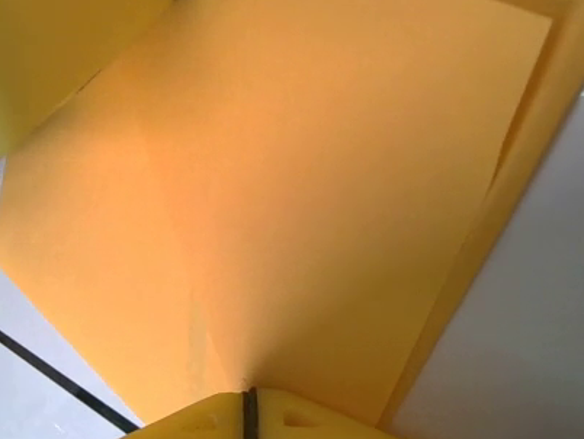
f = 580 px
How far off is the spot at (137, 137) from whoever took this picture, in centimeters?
~9.9 cm.
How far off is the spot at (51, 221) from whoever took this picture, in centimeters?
~11.9 cm.
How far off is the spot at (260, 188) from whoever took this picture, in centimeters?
~8.6 cm.
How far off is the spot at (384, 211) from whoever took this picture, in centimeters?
~7.5 cm.
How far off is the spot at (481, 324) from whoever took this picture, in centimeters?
~7.1 cm.
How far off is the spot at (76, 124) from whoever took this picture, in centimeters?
~10.8 cm.
